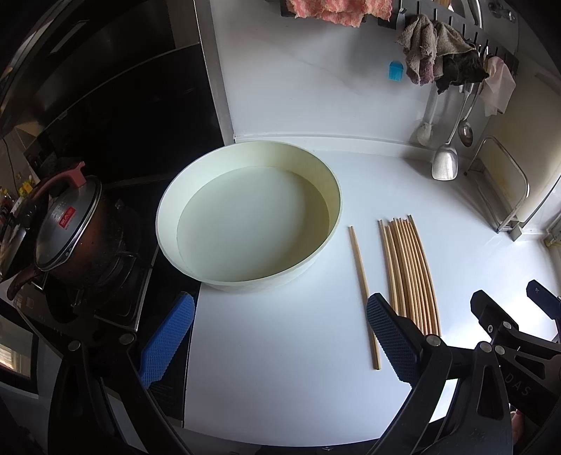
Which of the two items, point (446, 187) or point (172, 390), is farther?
point (446, 187)

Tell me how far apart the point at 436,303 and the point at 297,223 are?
0.258 metres

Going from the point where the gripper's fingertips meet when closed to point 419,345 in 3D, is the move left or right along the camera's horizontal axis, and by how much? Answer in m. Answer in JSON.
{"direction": "right", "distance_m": 0.052}

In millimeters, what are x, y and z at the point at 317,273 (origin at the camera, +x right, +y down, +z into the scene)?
(54, 57, 300)

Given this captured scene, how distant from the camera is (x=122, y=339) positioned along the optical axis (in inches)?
2.38

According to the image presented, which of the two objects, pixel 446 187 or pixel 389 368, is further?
pixel 446 187

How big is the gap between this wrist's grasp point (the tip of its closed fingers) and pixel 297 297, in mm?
159

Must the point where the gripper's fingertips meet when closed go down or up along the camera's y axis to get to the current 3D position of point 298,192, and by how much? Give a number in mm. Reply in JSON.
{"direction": "up", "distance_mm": 106}

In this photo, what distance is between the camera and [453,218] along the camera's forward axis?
1.165ft

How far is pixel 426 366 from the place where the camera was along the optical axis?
5.0 cm

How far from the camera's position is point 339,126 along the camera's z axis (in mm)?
464

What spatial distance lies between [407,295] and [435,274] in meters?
0.076

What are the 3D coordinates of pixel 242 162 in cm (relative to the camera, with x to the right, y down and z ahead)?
(-7.8, -14.6, 42.0)

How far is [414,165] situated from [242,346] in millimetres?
561

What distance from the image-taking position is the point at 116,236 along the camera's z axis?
12.10 inches

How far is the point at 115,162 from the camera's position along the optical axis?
1.602ft

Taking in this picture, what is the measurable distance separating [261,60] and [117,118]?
0.386 meters

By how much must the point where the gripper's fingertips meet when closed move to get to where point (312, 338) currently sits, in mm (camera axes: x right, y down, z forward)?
(40, 97, 114)

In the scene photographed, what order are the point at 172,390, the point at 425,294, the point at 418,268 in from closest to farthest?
the point at 172,390 < the point at 425,294 < the point at 418,268

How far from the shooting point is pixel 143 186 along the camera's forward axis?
0.461 m

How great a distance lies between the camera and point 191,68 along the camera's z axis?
29.7 centimetres

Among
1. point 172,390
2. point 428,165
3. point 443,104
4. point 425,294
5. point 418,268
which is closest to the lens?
point 172,390

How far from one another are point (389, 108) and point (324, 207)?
323 millimetres

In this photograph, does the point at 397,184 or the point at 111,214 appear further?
the point at 397,184

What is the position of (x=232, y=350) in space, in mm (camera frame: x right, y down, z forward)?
(-60, 148, 238)

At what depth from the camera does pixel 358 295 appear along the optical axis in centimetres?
27.7

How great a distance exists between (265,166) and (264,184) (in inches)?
2.15
